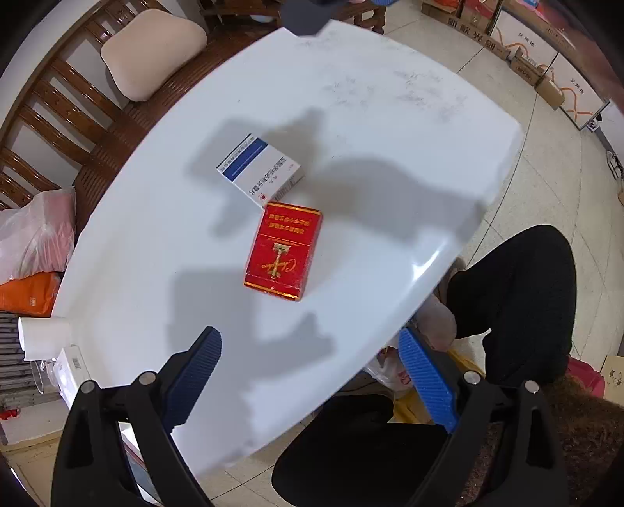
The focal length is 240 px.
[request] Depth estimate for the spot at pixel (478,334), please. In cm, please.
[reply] 50.3 cm
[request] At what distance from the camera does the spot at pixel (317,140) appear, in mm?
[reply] 255 mm
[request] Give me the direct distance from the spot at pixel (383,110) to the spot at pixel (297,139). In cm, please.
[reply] 11.8 cm
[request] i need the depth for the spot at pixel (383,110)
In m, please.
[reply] 0.249 m
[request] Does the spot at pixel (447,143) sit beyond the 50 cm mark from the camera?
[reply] no
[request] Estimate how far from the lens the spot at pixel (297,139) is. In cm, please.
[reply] 25.9 cm
